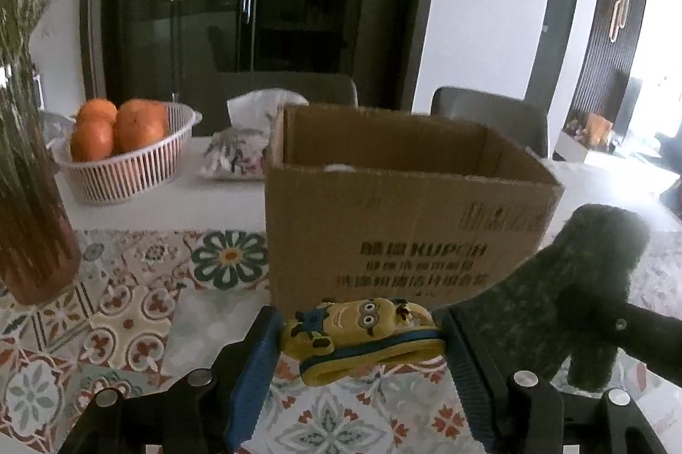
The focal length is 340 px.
physical length of the yellow Minion slipper at column 361, row 333 (cm) = 5
